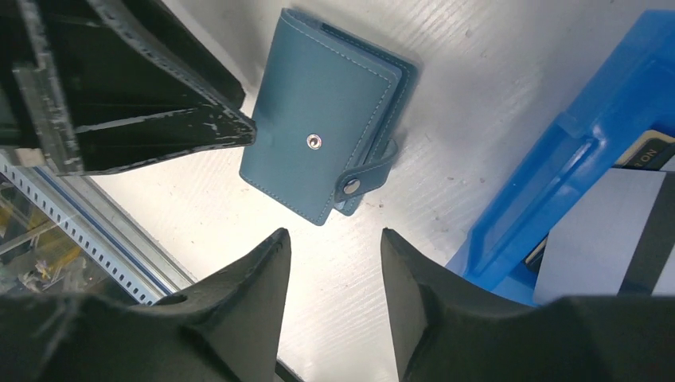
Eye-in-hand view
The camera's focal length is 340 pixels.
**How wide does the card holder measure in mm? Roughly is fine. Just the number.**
82

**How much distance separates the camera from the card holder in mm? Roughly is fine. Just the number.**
177

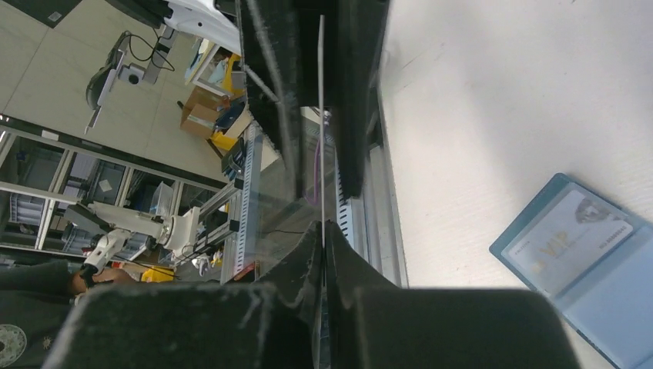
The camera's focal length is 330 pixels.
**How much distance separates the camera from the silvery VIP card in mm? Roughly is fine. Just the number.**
295

